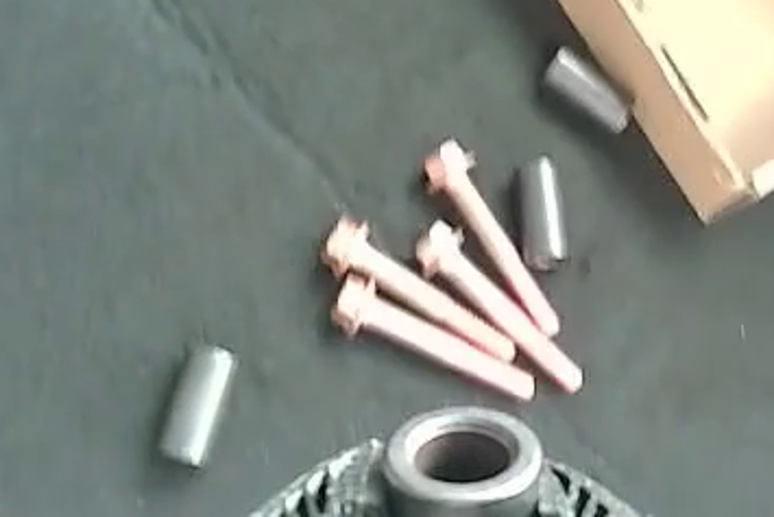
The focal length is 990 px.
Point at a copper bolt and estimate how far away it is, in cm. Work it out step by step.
Pixel: (358, 310)
Edges: (338, 295), (506, 394)
Size in the image = √((506 − 338)² + (394 − 295)²) = 195 px
Physical size ≈ 7.4 cm
Distance from the camera = focal length × physical size / size in the image = 990 × 7.4 / 195 = 37.6 cm
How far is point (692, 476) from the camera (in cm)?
39.2
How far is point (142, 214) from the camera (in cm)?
35.5
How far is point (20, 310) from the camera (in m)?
0.334
